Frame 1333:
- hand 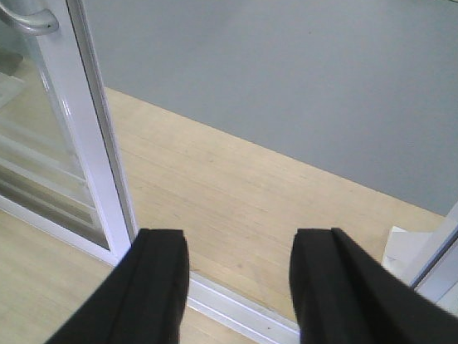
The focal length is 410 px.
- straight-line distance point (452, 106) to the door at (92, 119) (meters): 1.5
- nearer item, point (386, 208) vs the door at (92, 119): door at (92, 119)
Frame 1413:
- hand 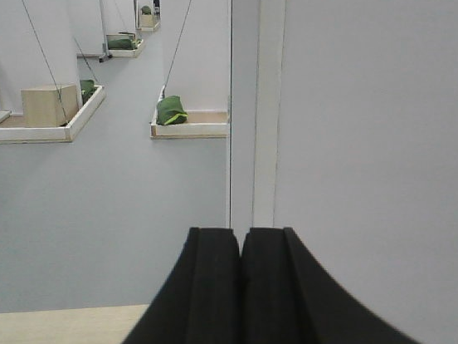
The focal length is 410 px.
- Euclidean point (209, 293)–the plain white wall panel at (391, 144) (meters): 0.5
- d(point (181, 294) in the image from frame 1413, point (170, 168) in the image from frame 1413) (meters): 2.3
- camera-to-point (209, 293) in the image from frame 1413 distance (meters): 0.1
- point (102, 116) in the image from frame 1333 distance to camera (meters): 0.7
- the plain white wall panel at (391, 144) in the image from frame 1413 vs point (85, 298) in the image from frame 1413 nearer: plain white wall panel at (391, 144) in the image from frame 1413
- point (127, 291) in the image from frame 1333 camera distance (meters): 0.1
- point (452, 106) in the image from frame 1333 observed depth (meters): 1.7
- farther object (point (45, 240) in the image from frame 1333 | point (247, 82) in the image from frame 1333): point (247, 82) in the image from frame 1333
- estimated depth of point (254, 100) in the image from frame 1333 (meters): 1.6
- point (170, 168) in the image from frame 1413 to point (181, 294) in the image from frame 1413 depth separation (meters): 2.3
